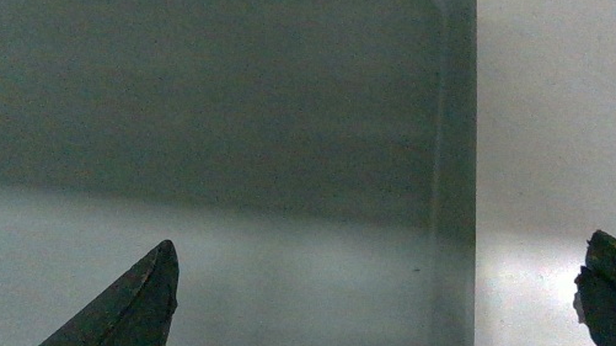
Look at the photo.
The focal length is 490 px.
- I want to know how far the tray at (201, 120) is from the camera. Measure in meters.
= 0.169
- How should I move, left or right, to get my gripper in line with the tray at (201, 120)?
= left
